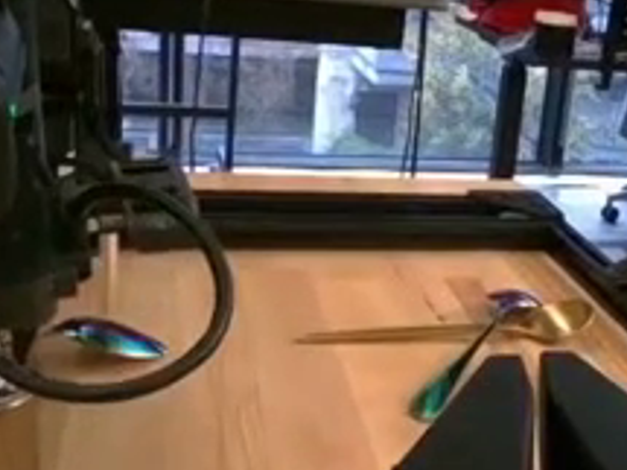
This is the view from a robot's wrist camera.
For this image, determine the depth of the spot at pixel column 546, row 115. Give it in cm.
roughly 358.5 centimeters
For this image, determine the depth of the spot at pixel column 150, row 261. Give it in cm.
roughly 63.4 centimeters
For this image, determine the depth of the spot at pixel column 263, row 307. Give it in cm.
roughly 57.6 centimeters
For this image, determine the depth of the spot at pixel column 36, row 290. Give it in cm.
roughly 36.6 centimeters
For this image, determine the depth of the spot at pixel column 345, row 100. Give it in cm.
roughly 347.8 centimeters
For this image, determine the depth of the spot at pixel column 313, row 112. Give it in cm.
roughly 349.4 centimeters
